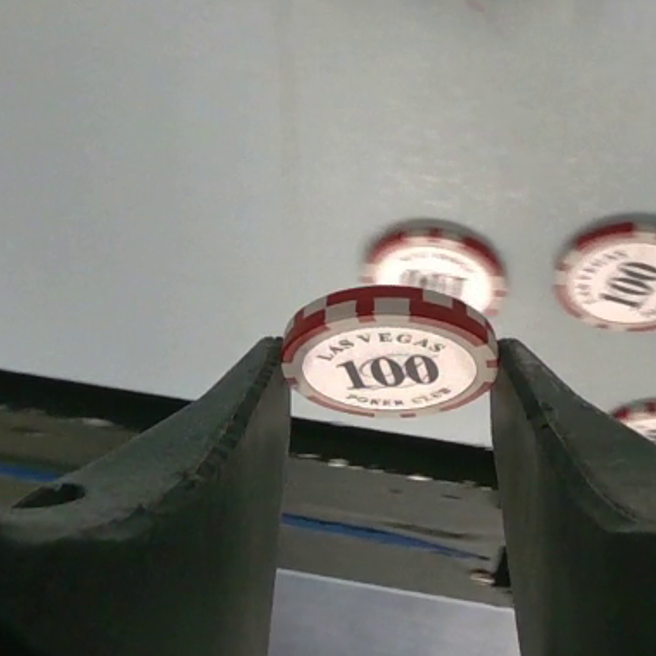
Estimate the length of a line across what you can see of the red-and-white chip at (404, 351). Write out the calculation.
Physical size ≈ 3.7 cm
Opposite edges: (283, 351), (496, 351)
Size in pixels = 496 - 283 = 213 px
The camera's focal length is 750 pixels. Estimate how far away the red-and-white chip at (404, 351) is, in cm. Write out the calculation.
Distance from the camera = focal length * physical size / size in pixels = 750 * 3.7 / 213 = 13.0 cm
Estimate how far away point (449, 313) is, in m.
0.126
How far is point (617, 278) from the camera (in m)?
0.196
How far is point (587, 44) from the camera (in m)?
0.152
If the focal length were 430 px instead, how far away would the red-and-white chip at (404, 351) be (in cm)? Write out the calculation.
Distance from the camera = focal length * physical size / size in pixels = 430 * 3.7 / 213 = 7.5 cm
